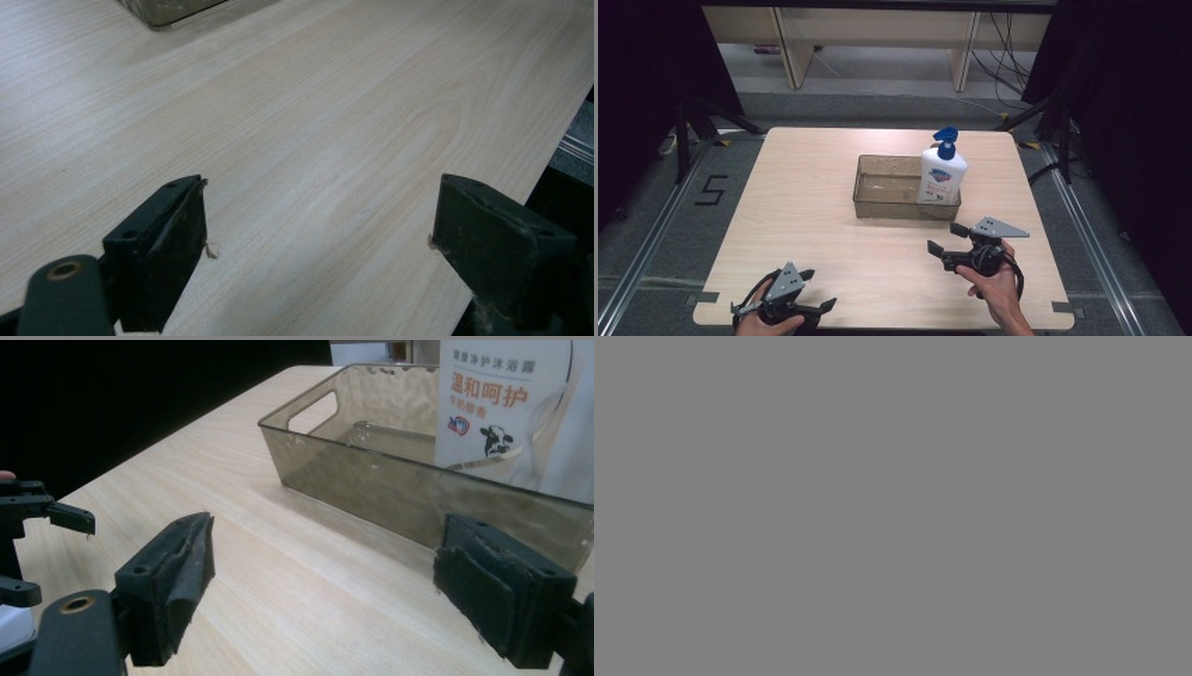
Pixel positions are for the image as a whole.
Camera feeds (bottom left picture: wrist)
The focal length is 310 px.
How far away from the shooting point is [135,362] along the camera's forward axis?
3.623 feet

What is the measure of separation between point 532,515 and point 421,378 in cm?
21.5

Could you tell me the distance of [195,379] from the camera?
1282mm

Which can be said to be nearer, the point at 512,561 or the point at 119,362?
the point at 512,561

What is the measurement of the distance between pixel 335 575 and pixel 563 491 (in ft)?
0.473

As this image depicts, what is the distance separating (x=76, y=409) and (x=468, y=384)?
1.225 m

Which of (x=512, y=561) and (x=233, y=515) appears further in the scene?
(x=233, y=515)

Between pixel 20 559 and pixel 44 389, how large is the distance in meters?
0.849

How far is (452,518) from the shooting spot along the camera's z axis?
0.299ft

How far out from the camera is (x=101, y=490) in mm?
456

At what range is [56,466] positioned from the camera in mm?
1026

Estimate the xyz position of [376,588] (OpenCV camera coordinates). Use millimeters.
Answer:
(57, 56, 215)

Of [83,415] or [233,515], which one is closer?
[233,515]

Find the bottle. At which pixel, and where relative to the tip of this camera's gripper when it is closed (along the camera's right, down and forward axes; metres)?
[505, 403], offset (0.089, -0.057, 0.029)

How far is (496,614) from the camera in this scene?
0.236 ft

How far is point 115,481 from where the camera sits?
18.32 inches

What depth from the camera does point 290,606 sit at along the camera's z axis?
223mm

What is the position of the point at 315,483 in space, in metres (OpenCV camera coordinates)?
(0.019, -0.024, 0.284)
